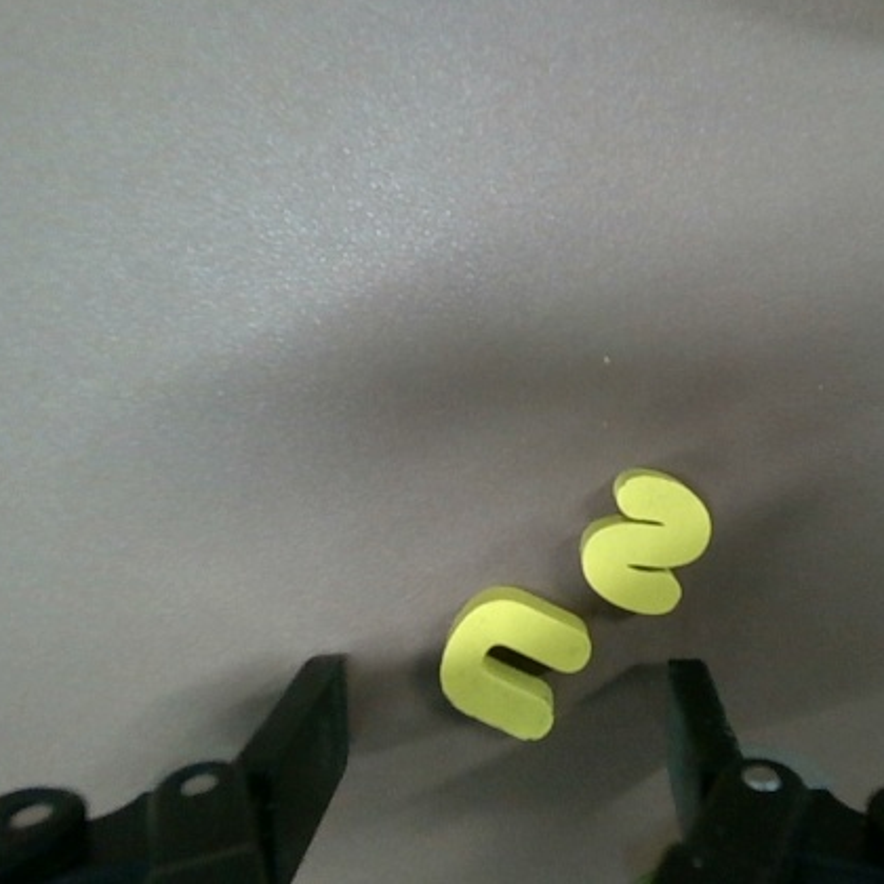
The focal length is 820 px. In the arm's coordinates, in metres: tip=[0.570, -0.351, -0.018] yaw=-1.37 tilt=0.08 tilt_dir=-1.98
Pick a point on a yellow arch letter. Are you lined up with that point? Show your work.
Yellow arch letter: at (474, 670)
Where the gripper would land: (504, 696)
Offset right in the image ~ -0.004 m
Offset up in the image ~ 0.013 m
Image right, in the arm's axes = (cos(yaw), sin(yaw)) = (cos(-1.37), sin(-1.37)) = (0.199, -0.980)
Image up, in the arm's axes = (-sin(yaw), cos(yaw)) = (0.980, 0.199)
Move = offset right * image right + offset up * image up = -0.004 * (0.199, -0.980) + 0.013 * (0.980, 0.199) = (0.012, 0.007) m
Goal = tip + move = (0.570, -0.351) + (0.012, 0.007) = (0.582, -0.344) m
Distance to move = sqrt(0.012**2 + 0.007**2) = 0.014 m
Lined up (within 0.02 m)? 0.014 < 0.02, so yes
